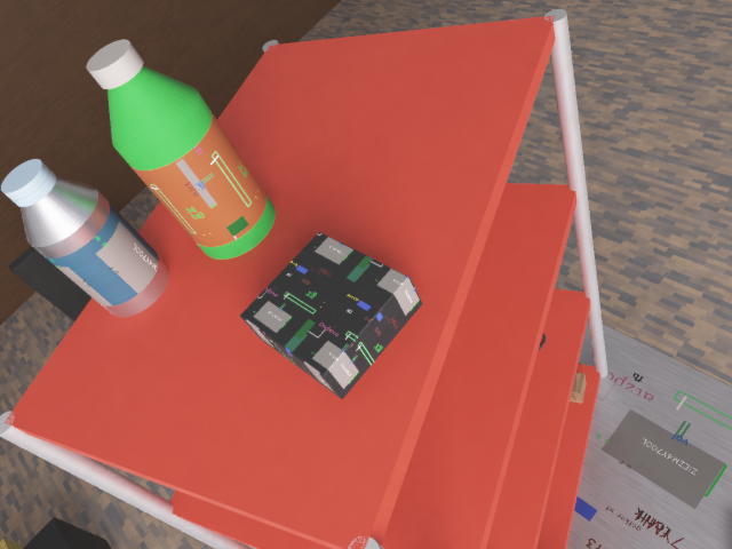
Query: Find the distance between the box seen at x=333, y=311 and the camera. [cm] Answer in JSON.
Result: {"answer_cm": 35.6}
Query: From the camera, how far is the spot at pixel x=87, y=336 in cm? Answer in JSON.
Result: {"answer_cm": 46.4}
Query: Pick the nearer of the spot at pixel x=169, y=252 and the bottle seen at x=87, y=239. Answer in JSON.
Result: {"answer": "bottle seen at x=87, y=239"}
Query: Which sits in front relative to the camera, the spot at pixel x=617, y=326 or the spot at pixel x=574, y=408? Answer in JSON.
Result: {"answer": "spot at pixel x=574, y=408"}
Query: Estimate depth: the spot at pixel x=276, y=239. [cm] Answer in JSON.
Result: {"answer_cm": 45.6}
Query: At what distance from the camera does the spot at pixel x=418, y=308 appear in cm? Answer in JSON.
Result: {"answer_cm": 37.0}
